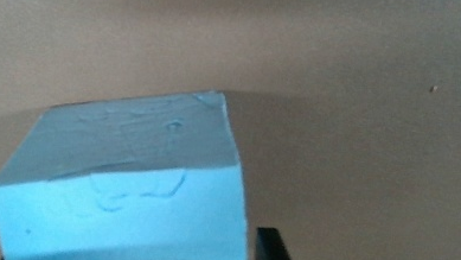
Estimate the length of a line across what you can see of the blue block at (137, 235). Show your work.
Real size ~ 5.8 cm
Endpoints: (1, 248), (247, 225)
Size in pixels = sqrt((247 - 1)**2 + (248 - 225)**2) = 247 px
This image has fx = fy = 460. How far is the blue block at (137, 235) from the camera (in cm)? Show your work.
Distance = focal length * real size / size in pixels = 460 * 5.8 / 247 = 10.8 cm
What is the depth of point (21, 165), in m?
0.11
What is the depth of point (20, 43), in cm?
15.2
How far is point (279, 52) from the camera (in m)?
0.15
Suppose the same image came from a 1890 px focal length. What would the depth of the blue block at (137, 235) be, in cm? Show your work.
Distance = focal length * real size / size in pixels = 1890 * 5.8 / 247 = 44.4 cm
